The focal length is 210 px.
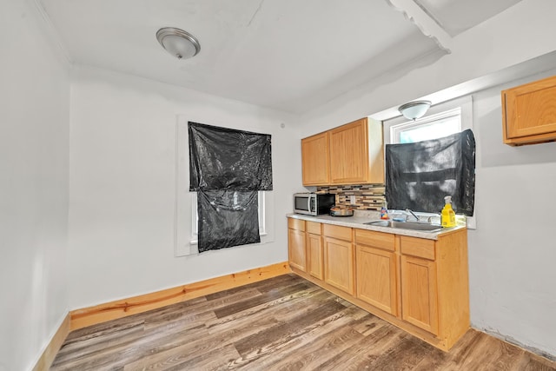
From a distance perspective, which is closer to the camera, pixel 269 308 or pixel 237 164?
pixel 269 308

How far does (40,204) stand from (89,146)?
795 millimetres

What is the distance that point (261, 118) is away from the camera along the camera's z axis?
314 cm

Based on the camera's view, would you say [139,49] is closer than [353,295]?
Yes

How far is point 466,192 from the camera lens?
1952mm

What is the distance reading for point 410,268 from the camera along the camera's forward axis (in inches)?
72.3

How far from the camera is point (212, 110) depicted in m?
2.75

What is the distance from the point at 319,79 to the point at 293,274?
2669 millimetres

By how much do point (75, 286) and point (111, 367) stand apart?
0.92m

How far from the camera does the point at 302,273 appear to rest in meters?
3.09

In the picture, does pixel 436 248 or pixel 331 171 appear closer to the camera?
pixel 436 248

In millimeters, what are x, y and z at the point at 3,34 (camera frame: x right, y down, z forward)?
(-1464, -808, 1147)

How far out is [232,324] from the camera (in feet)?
6.64

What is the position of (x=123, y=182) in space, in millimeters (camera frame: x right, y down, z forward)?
(-1593, -36, 2219)

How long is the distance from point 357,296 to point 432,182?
1.42 meters

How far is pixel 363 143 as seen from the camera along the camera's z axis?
2.55m

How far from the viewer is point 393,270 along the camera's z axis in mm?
1953

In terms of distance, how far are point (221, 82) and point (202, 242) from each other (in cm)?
189

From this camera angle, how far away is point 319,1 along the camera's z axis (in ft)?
4.66

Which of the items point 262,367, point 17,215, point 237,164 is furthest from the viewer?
point 237,164

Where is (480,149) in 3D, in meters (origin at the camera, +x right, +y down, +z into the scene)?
(1.78, -0.32, 1.89)

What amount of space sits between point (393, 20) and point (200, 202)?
2.49 m

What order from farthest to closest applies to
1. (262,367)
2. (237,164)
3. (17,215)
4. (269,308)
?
(237,164) → (269,308) → (262,367) → (17,215)
